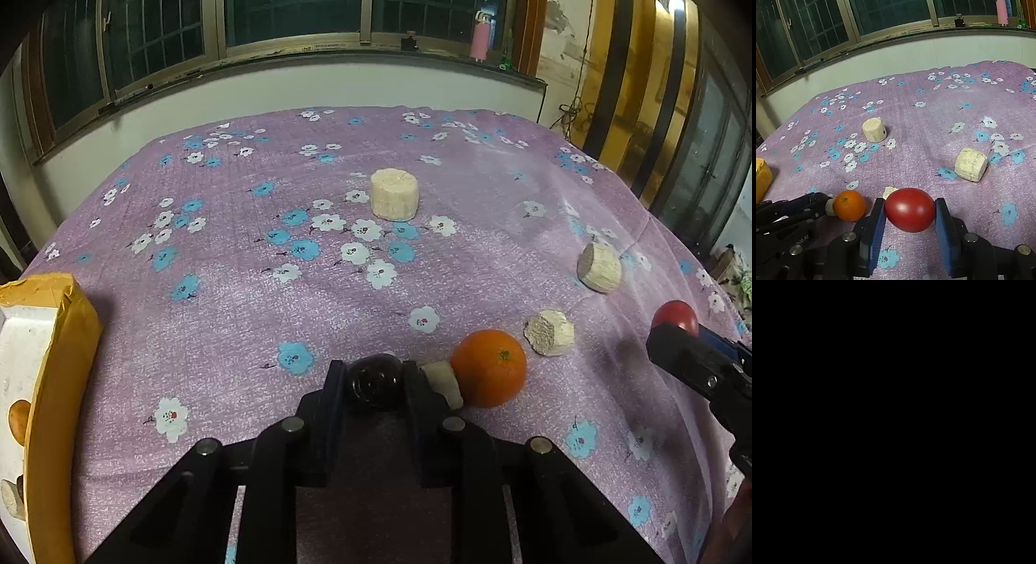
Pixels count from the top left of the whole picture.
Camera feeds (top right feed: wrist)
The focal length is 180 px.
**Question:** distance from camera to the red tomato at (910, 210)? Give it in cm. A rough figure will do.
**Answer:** 10 centimeters

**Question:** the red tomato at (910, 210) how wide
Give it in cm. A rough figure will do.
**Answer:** 3 centimeters

